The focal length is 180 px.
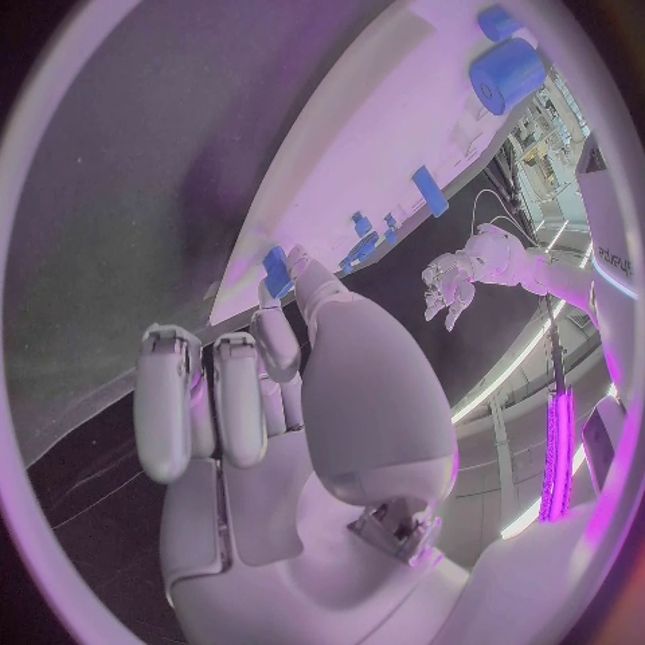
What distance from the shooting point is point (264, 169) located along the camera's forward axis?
7.0 centimetres

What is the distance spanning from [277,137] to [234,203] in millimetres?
33

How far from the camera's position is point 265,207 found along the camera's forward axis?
3.28 inches

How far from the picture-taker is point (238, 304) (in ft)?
0.585

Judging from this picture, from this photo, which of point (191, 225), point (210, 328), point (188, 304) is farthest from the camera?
point (210, 328)

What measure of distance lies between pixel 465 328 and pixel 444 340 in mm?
178

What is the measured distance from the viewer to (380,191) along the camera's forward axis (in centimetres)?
12.5

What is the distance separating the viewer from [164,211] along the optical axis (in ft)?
0.169

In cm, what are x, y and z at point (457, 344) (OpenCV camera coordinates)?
(93.5, 12.0, 98.4)

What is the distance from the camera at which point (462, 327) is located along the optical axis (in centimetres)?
94.7

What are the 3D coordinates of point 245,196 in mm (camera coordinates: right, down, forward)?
(-35, -49, 77)

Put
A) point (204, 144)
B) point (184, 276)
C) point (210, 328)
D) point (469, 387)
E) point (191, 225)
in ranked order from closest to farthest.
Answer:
point (204, 144)
point (191, 225)
point (184, 276)
point (210, 328)
point (469, 387)

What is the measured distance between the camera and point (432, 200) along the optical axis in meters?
0.124

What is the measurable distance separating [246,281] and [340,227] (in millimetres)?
89

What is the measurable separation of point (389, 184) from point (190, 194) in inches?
5.32

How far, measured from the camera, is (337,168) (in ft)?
0.250

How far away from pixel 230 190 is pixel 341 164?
0.175 ft

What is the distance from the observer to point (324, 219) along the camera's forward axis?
118mm

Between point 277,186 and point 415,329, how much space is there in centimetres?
111.7

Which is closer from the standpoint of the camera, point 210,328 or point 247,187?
point 247,187

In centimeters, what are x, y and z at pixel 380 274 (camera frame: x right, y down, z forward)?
(35.3, -20.8, 94.2)

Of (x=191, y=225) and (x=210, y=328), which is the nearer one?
(x=191, y=225)

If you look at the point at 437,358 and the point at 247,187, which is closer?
the point at 247,187
